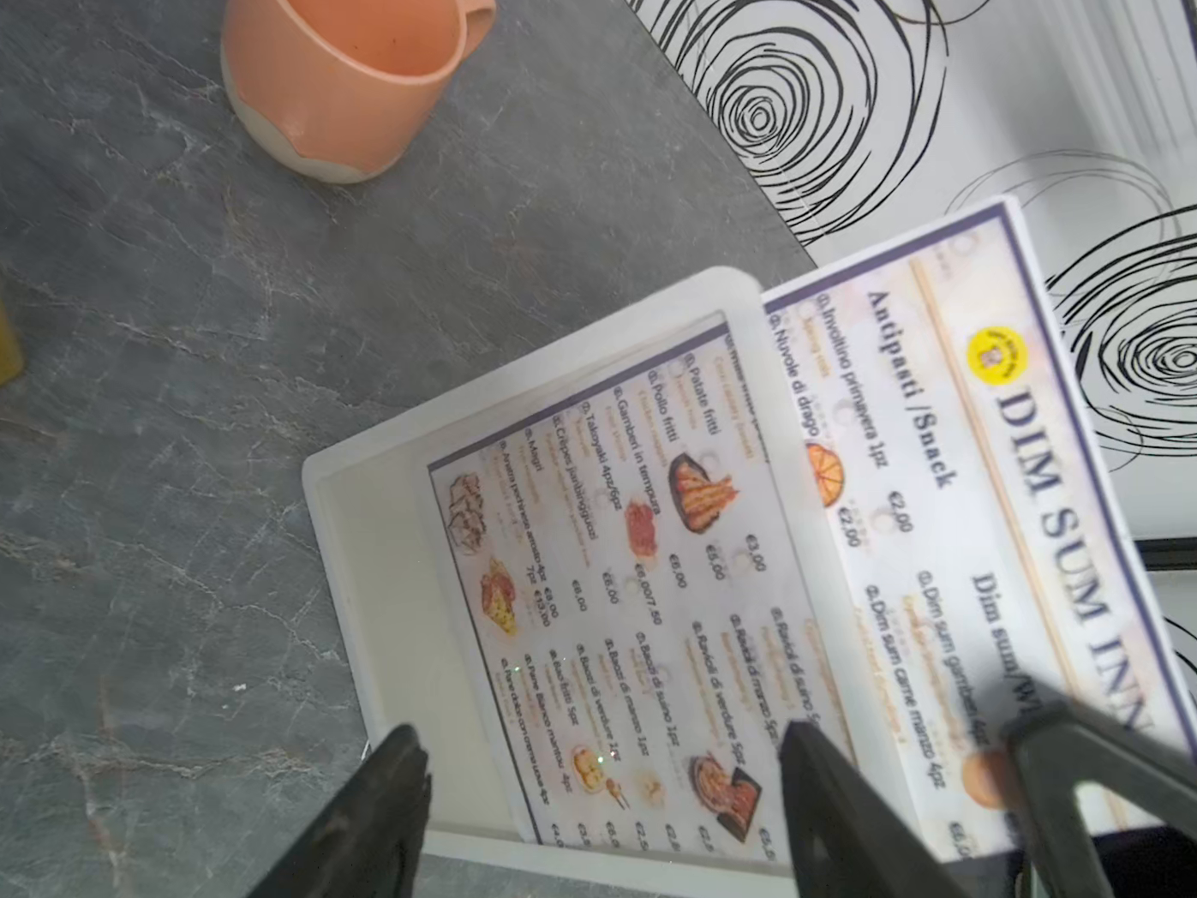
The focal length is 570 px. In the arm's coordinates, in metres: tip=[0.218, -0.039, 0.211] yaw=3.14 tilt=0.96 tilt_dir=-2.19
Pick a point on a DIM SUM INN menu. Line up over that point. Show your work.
DIM SUM INN menu: pixel (1031, 467)
Going straight down, the gripper lands at: (294, 636)
Gap right in the image ≈ 0.093 m
Gap up in the image ≈ 0.045 m
Image right, in the arm's axes = (cos(yaw), sin(yaw)) = (cos(3.14), sin(3.14)) = (-1.000, 0.002)
Image up, in the arm's axes = (-sin(yaw), cos(yaw)) = (-0.002, -1.000)
Move = gap right * image right + gap up * image up = 0.093 * (-1.000, 0.002) + 0.045 * (-0.002, -1.000) = (-0.093, -0.045) m
Target = tip + move = (0.218, -0.039) + (-0.093, -0.045) = (0.125, -0.084) m
Distance to move = sqrt((-0.093)^2 + (-0.045)^2) = 0.103 m
Lined up before the move (within 0.02 m)? 0.103 >= 0.02, so no
